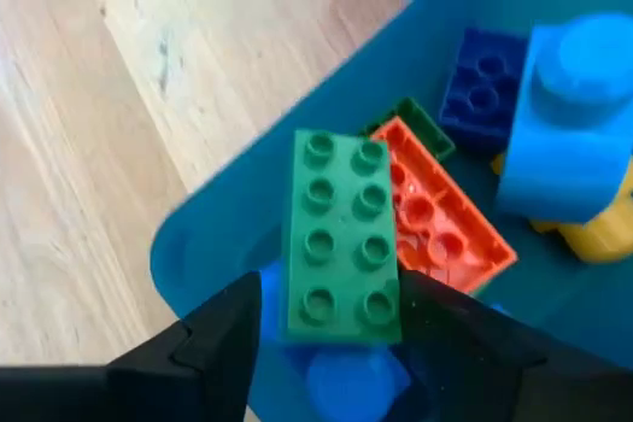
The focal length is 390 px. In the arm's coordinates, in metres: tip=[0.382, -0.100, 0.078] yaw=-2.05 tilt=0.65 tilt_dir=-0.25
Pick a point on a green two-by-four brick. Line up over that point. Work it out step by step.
Green two-by-four brick: pixel (343, 235)
Where the gripper would land: (330, 285)
Offset right in the picture ≈ 0.004 m
Offset up in the picture ≈ 0.013 m
Picture right, in the arm's axes = (cos(yaw), sin(yaw)) = (cos(-2.05), sin(-2.05)) = (-0.461, -0.887)
Picture up, in the arm's axes = (-sin(yaw), cos(yaw)) = (0.887, -0.461)
Move = offset right * picture right + offset up * picture up = 0.004 * (-0.461, -0.887) + 0.013 * (0.887, -0.461) = (0.010, -0.010) m
Target = tip + move = (0.382, -0.100) + (0.010, -0.010) = (0.392, -0.110) m
Length of the move = sqrt(0.010^2 + (-0.010)^2) = 0.014 m
Lined up before the move (within 0.02 m)? 0.014 < 0.02, so yes
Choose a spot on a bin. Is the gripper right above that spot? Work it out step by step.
Bin: pixel (205, 242)
Where the gripper would land: (330, 285)
Offset right in the picture ≈ -0.047 m
Offset up in the picture ≈ 0.017 m
Picture right, in the arm's axes = (cos(yaw), sin(yaw)) = (cos(-2.05), sin(-2.05)) = (-0.461, -0.887)
Picture up, in the arm's axes = (-sin(yaw), cos(yaw)) = (0.887, -0.461)
Move = offset right * picture right + offset up * picture up = -0.047 * (-0.461, -0.887) + 0.017 * (0.887, -0.461) = (0.037, 0.034) m
Target = tip + move = (0.382, -0.100) + (0.037, 0.034) = (0.419, -0.066) m
Length of the move = sqrt(0.037^2 + 0.034^2) = 0.050 m
Lined up (within 0.02 m)? 0.050 >= 0.02, so no
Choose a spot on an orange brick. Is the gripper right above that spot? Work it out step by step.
Orange brick: pixel (443, 223)
Where the gripper would land: (330, 285)
Offset right in the picture ≈ 0.038 m
Offset up in the picture ≈ 0.023 m
Picture right, in the arm's axes = (cos(yaw), sin(yaw)) = (cos(-2.05), sin(-2.05)) = (-0.461, -0.887)
Picture up, in the arm's axes = (-sin(yaw), cos(yaw)) = (0.887, -0.461)
Move = offset right * picture right + offset up * picture up = 0.038 * (-0.461, -0.887) + 0.023 * (0.887, -0.461) = (0.003, -0.044) m
Target = tip + move = (0.382, -0.100) + (0.003, -0.044) = (0.385, -0.144) m
Length of the move = sqrt(0.003^2 + (-0.044)^2) = 0.044 m
Lined up (within 0.02 m)? 0.044 >= 0.02, so no
